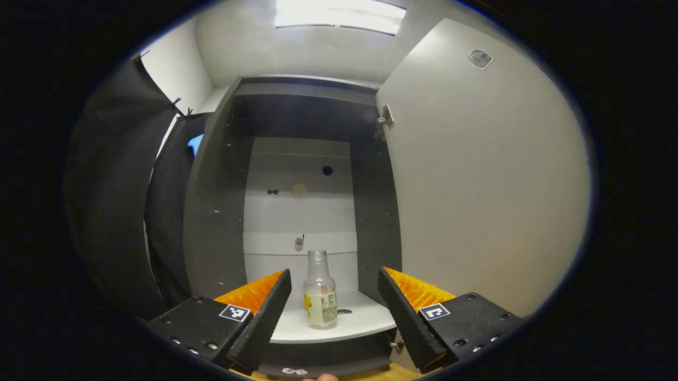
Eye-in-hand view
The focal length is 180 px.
1. Tell me if the point at (282,75) is nearer to the camera than 20 cm.
No.
2. Which is nearest the camera out of the point at (394,89) and the point at (253,243)?
point at (394,89)
3. Ranking the point at (436,118) and the point at (229,76) by distance from the camera, which comes out farther?
point at (229,76)
4. When you look at this picture and think about how far things are from the camera, which would you say is nearer, the point at (470,162) or the point at (245,245)?
point at (470,162)
